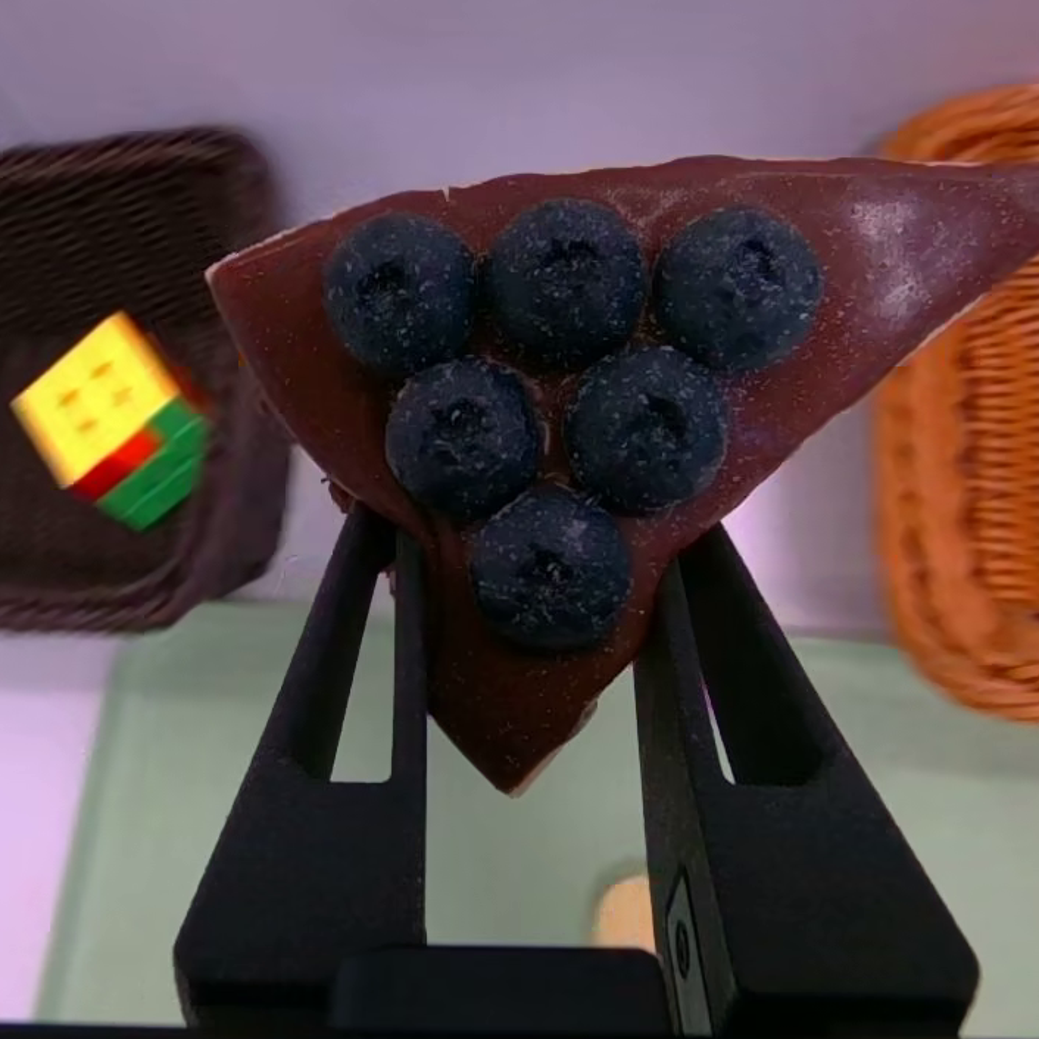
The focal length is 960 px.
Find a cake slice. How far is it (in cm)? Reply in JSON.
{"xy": [554, 348], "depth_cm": 8.4}
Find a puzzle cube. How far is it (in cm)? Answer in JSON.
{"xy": [115, 428], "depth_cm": 37.8}
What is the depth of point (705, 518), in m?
0.09
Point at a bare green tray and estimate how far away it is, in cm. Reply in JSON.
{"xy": [1011, 796], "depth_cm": 30.9}
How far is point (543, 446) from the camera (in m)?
0.09
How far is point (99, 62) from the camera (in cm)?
35.1
